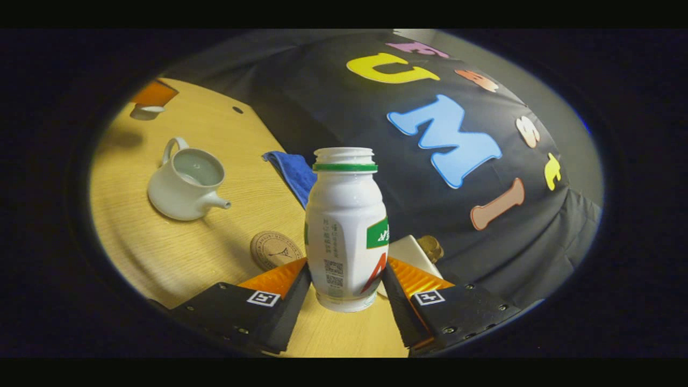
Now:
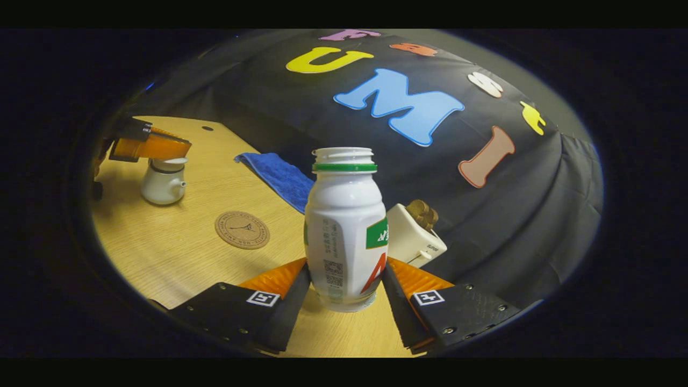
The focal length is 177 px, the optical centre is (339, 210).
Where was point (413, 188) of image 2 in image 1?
[428, 224]
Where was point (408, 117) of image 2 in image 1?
[450, 156]
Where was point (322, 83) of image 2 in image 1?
[379, 94]
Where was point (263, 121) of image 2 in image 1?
[299, 116]
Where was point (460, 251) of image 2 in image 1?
hidden
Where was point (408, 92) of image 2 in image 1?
[460, 129]
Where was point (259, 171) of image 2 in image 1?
[288, 178]
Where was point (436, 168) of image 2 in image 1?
[453, 209]
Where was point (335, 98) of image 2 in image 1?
[389, 115]
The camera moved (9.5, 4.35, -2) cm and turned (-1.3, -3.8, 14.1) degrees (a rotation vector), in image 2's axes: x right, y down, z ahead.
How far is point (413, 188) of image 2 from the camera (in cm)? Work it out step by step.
Same point in image 1: (428, 224)
Lens distortion: too large to triangulate
Depth ≈ 48.4 cm
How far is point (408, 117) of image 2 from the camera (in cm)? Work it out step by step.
Same point in image 1: (450, 156)
Lens distortion: too large to triangulate
Depth ≈ 42.9 cm
